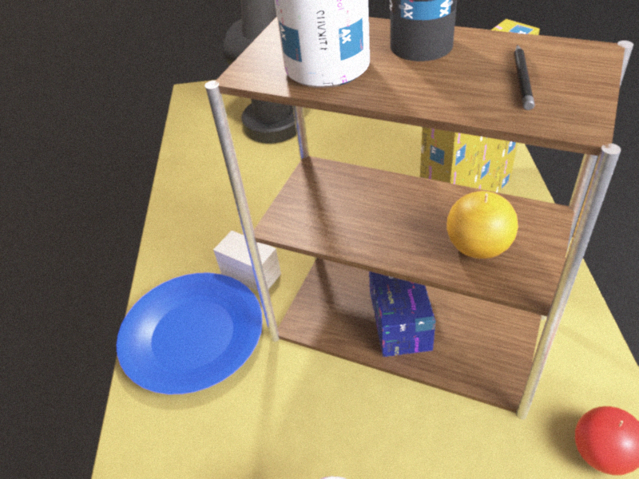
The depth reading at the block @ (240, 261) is 87.6 centimeters.
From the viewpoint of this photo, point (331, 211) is 71.0 centimeters away.
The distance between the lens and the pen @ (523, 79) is 49.2 centimeters.
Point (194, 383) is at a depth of 78.9 centimeters.
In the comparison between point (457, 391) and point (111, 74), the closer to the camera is point (457, 391).
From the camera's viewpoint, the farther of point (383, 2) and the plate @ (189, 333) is point (383, 2).
